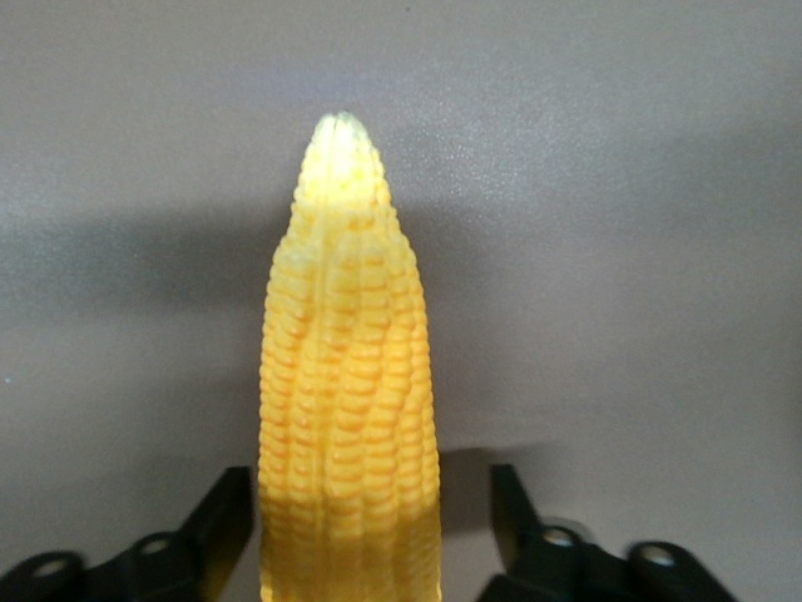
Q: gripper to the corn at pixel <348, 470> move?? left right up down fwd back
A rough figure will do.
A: 0 in left, 1 in up and 2 in back.
